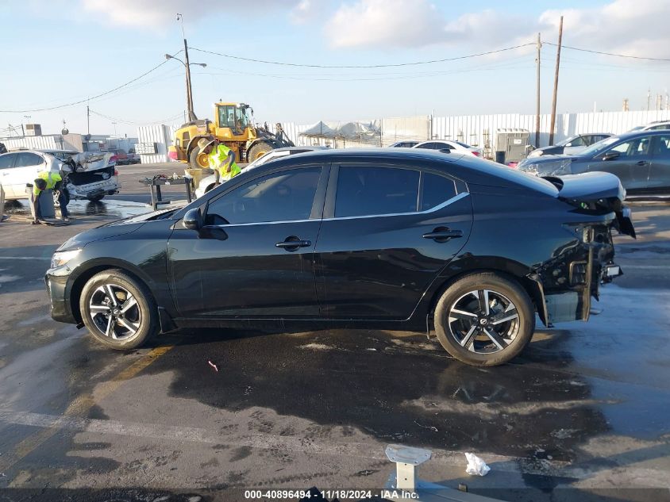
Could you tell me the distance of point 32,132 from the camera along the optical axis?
67157 mm

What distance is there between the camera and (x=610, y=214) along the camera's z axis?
393 centimetres

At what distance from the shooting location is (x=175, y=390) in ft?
12.7

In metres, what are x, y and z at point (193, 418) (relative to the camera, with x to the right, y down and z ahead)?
(-0.96, 1.14, 3.46)

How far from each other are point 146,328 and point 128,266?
57 cm

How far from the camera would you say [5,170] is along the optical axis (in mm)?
13898

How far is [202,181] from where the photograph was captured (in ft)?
36.1

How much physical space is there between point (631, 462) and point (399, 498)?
1457 mm

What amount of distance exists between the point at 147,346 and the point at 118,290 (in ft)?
1.97

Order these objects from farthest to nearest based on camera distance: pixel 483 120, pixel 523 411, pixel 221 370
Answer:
pixel 483 120, pixel 221 370, pixel 523 411

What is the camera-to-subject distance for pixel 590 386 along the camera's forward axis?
364 centimetres

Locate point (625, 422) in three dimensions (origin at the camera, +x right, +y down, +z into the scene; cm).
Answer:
(181, 107, 317)

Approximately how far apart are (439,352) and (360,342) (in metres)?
0.72

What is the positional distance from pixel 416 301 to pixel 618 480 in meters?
1.77

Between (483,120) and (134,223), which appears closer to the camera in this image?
(134,223)

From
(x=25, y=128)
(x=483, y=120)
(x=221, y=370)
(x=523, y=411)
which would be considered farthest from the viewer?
(x=25, y=128)

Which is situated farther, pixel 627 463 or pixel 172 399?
pixel 172 399

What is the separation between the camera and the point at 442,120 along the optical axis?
120 feet

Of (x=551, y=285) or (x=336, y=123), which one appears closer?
(x=551, y=285)

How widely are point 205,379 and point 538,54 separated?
37.3 m

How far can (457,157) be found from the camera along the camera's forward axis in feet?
14.2

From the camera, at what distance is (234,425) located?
3340 millimetres

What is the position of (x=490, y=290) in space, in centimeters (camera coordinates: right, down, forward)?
(118, 30, 386)
